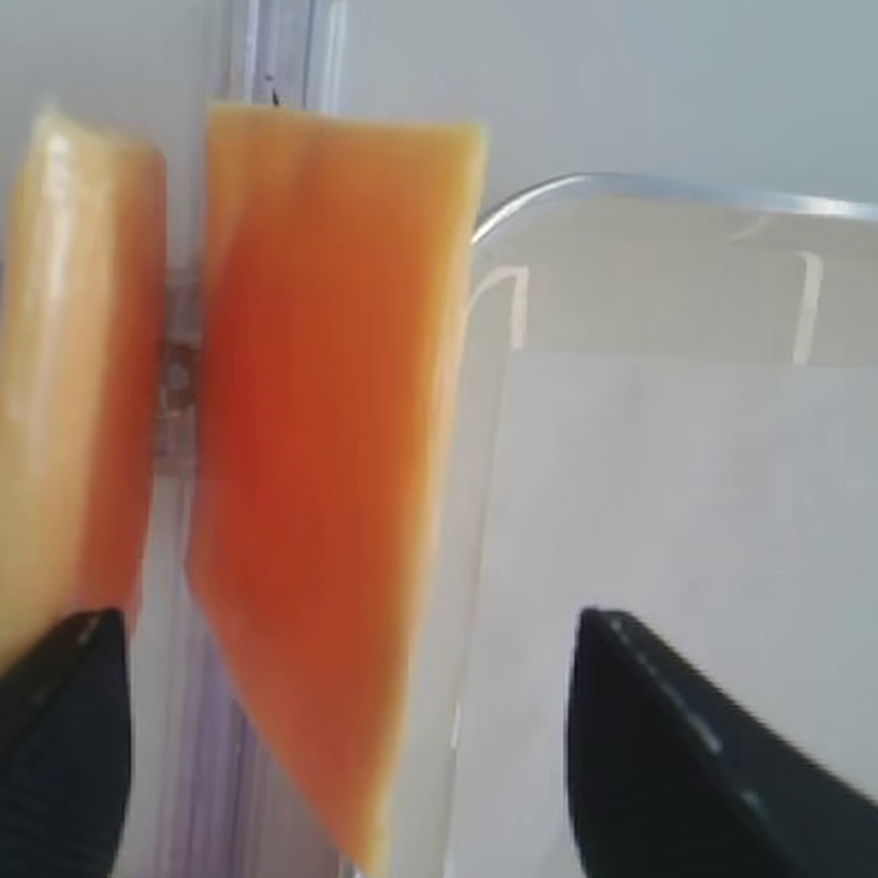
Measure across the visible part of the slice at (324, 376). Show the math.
True size: about 8.6 cm
Edge pixels: (287, 770), (348, 122)
Size in the image = sqrt((348 - 287)^2 + (770 - 122)^2) = 651 px
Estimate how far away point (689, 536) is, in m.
0.22
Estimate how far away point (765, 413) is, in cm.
21.3
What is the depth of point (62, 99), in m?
0.19
